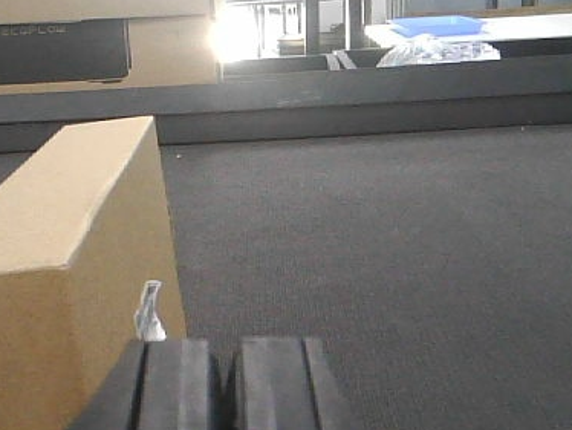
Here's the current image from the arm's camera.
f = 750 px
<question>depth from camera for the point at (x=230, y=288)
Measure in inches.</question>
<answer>About 22.2 inches from the camera.</answer>
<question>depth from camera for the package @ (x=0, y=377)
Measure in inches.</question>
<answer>About 8.7 inches from the camera.</answer>
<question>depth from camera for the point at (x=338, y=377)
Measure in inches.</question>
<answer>About 17.6 inches from the camera.</answer>
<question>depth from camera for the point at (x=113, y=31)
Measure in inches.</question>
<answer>About 37.6 inches from the camera.</answer>
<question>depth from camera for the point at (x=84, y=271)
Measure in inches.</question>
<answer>About 9.1 inches from the camera.</answer>
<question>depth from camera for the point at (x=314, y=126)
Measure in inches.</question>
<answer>About 38.3 inches from the camera.</answer>
